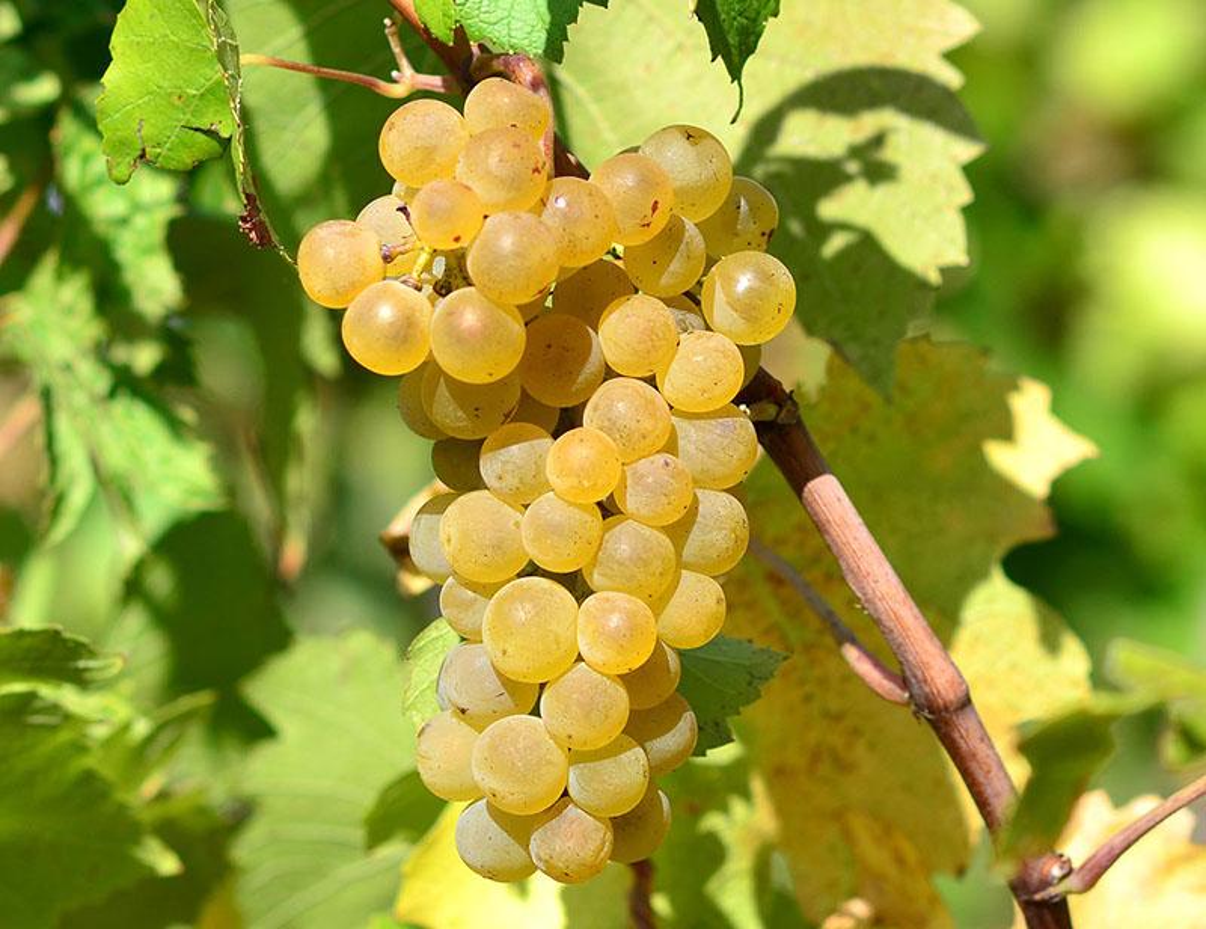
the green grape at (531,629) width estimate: 1.6 centimetres
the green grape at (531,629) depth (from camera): 37.7 centimetres
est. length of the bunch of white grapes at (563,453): 12.4 centimetres
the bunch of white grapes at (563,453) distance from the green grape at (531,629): 2.8 centimetres
